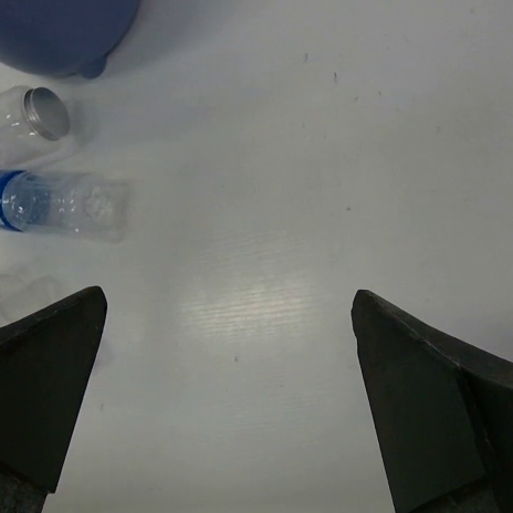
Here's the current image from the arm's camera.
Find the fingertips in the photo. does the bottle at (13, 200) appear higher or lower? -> higher
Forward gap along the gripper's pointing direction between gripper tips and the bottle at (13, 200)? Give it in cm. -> 21.4 cm
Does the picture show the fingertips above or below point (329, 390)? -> above
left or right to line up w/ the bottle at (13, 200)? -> left
